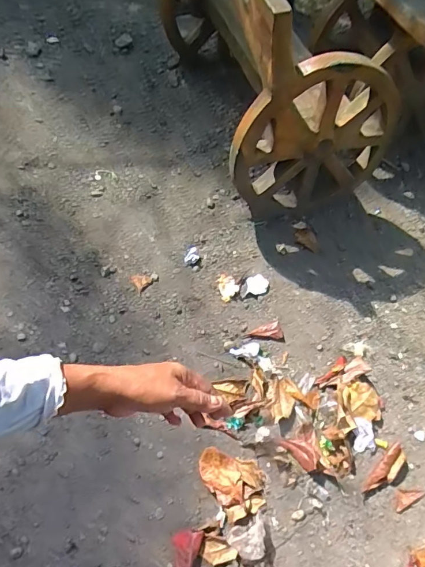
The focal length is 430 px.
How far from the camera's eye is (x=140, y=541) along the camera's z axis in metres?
1.10

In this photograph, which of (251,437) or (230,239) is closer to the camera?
(251,437)

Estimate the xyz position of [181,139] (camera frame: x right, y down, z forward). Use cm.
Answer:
(-13.4, -66.1, 202.2)

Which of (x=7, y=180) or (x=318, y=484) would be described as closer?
(x=318, y=484)

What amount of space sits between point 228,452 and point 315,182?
1.08 meters

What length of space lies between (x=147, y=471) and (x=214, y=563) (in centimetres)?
28.8

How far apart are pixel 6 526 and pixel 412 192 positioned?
77.36 inches

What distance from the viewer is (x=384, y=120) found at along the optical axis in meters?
1.52

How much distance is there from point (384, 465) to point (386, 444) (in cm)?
6.3

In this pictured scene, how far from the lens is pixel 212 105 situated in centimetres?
214.9

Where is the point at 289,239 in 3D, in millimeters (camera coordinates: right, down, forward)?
(319, -177, 1724)

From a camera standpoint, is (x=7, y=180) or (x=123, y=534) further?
(x=7, y=180)

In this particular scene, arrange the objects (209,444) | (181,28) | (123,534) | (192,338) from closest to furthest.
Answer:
1. (123,534)
2. (209,444)
3. (192,338)
4. (181,28)

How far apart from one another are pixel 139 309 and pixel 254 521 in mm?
753

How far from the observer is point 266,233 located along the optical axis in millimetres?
1730

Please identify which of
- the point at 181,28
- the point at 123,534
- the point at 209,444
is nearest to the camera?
the point at 123,534

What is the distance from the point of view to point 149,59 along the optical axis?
91.23 inches

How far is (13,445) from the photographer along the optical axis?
1.22 m

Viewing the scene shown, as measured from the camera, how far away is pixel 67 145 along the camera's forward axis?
1925 millimetres

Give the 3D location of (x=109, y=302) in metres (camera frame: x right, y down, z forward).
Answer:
(-0.345, 0.068, 1.510)

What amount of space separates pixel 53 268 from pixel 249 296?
0.70 metres

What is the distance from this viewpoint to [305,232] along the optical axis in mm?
1746

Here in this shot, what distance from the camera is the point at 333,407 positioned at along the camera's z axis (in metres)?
1.30
